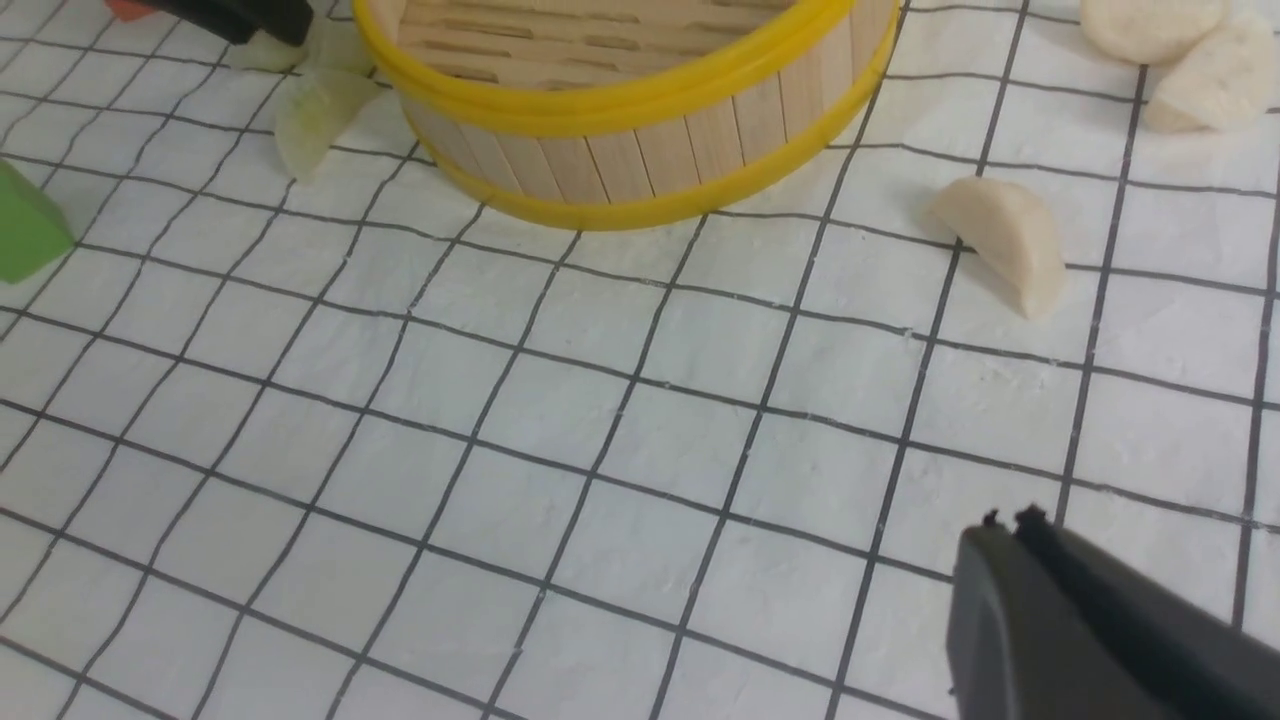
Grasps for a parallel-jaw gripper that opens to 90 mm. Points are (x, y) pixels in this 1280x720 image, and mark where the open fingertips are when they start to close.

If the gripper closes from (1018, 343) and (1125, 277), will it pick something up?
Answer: No

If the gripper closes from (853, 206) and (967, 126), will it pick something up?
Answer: No

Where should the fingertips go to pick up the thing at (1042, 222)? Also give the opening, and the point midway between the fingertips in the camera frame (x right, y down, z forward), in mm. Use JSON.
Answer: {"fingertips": [[950, 273], [1057, 204]], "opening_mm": 47, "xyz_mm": [121, -48, 319]}

